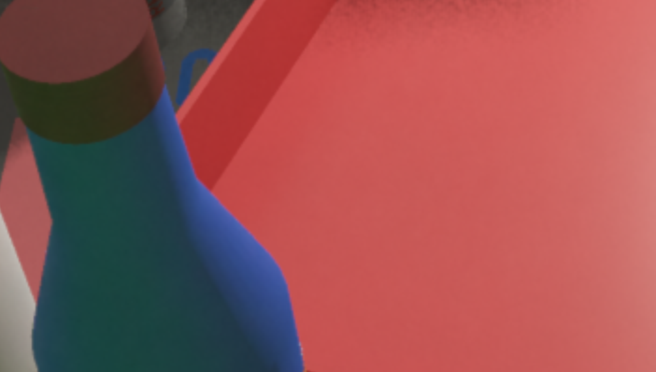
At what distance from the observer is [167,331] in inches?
15.11

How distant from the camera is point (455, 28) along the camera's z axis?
657mm

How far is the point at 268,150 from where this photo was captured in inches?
24.76

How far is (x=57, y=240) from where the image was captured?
383 millimetres

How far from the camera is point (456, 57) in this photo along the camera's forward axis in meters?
0.648

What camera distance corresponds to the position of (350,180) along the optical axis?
616 millimetres

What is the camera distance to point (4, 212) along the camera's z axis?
62.8cm

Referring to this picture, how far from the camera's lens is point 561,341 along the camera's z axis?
56.3 cm

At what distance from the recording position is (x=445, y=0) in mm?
667
